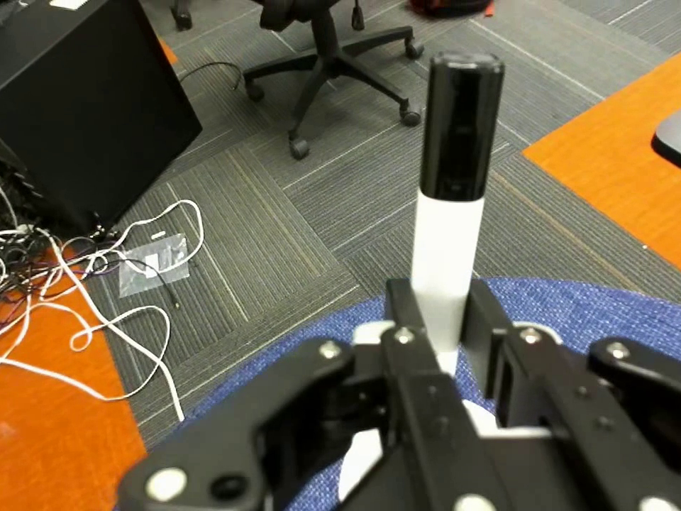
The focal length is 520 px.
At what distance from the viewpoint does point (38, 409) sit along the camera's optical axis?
111.3cm

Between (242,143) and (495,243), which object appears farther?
(242,143)

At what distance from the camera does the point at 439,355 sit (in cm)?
16.7

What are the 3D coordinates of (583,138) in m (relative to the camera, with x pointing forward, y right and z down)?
(1.341, 0.625, -0.300)

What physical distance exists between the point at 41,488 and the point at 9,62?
2.882 ft

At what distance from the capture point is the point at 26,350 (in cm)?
120.3

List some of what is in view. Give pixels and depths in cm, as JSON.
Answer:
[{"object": "marker", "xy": [450, 235], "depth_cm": 14.5}]

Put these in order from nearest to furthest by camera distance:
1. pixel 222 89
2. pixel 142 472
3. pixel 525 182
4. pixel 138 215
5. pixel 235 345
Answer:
pixel 142 472, pixel 235 345, pixel 525 182, pixel 138 215, pixel 222 89

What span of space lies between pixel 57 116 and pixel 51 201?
0.202 meters

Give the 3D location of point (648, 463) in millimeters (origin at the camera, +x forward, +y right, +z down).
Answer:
(78, 46, 31)

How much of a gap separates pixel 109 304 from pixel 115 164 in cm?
36.9

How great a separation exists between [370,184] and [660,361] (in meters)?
1.260

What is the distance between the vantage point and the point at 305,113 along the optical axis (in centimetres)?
145.2

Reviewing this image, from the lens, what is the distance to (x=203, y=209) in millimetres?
1388

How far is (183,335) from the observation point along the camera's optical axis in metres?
1.172

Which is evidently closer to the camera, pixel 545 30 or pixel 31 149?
pixel 31 149

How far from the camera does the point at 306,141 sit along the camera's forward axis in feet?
4.702

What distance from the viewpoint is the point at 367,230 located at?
1277mm
